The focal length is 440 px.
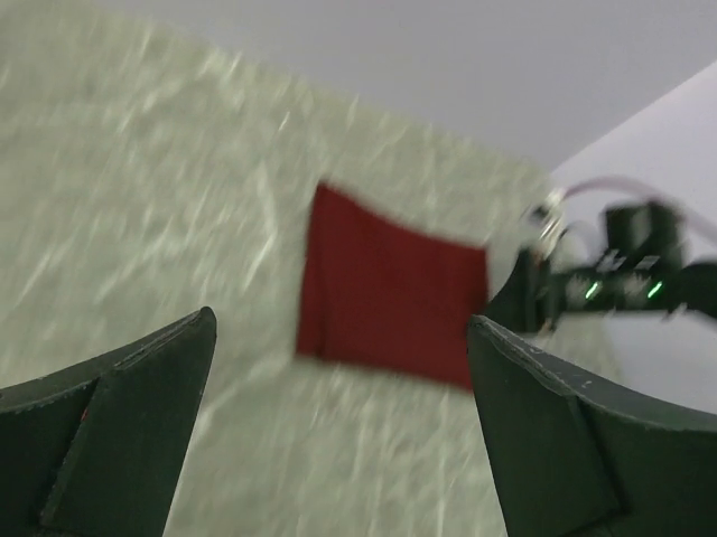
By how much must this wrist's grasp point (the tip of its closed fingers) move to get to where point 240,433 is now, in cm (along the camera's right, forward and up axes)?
(-9.2, 21.6, -11.8)

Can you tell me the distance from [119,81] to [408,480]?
19.68 inches

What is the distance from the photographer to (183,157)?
44.8 centimetres

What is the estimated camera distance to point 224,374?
0.379 m

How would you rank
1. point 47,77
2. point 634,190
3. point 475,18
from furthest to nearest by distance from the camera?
point 634,190, point 475,18, point 47,77

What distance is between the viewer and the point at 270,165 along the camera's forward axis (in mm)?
510

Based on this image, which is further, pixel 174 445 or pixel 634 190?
pixel 634 190

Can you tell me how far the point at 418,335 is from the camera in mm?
515

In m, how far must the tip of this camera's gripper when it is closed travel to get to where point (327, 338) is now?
0.298

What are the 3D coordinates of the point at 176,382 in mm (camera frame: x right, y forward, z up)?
(-49, 118, -30)

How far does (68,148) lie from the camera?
15.17 inches

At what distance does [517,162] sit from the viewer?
0.880 m

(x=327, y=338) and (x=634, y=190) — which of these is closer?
(x=327, y=338)

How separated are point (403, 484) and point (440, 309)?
0.212 metres

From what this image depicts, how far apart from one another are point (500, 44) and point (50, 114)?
0.553 metres

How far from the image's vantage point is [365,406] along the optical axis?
1.455 ft

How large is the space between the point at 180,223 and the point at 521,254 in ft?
1.166

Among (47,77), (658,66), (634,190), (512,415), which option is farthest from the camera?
(634,190)

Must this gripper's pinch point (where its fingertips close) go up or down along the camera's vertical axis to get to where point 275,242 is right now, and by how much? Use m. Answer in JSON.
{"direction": "up", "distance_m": 0.049}

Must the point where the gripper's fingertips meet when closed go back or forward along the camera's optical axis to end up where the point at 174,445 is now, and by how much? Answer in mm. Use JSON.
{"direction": "back", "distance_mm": 31}

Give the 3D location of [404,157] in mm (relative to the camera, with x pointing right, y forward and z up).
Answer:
(74, 670, 175)

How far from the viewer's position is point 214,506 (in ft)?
1.090

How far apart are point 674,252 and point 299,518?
0.446 m

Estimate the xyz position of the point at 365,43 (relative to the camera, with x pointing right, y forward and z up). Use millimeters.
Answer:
(12, 572, 300)

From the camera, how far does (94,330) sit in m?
0.337

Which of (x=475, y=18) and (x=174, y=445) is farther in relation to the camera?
(x=475, y=18)

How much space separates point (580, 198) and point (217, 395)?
797 mm
